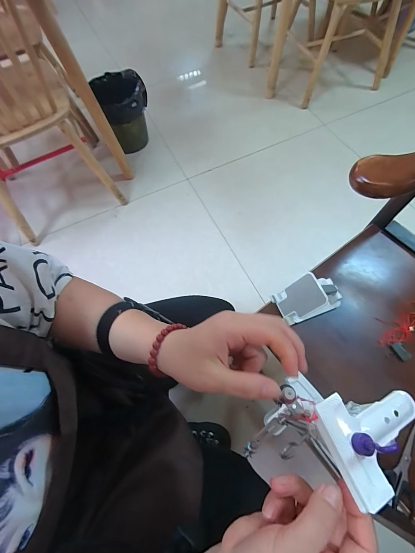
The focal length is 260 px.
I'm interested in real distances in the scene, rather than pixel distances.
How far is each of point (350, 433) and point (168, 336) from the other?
0.182 metres

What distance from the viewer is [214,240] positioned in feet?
3.481

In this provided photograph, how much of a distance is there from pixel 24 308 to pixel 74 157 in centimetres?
136.7

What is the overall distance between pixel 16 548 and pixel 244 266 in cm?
85.5

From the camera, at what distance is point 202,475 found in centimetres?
38.4

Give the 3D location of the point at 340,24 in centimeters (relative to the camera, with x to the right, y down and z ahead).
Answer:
(84.6, -160.4, 162.5)

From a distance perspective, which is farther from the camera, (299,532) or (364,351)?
(364,351)

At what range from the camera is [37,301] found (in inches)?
11.35

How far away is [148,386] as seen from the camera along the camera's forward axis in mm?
465

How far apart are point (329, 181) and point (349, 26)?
1.372m

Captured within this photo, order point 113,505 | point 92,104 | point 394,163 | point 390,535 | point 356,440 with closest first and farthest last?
1. point 356,440
2. point 394,163
3. point 113,505
4. point 390,535
5. point 92,104

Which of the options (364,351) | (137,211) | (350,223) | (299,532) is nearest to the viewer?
(299,532)

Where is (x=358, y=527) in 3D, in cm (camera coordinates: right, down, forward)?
(11.7, 19.5, 19.8)

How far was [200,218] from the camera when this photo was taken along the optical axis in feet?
3.684

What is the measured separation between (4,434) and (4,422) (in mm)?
16

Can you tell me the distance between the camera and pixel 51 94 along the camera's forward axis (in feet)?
2.625

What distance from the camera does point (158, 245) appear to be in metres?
1.067

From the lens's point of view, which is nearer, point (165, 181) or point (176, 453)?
point (176, 453)

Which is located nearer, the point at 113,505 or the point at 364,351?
the point at 113,505

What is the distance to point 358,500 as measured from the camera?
19.4cm

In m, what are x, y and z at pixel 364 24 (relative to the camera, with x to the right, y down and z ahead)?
(0.990, -1.587, 1.611)

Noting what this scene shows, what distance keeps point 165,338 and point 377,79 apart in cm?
197.4

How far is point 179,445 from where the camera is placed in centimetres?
41.7
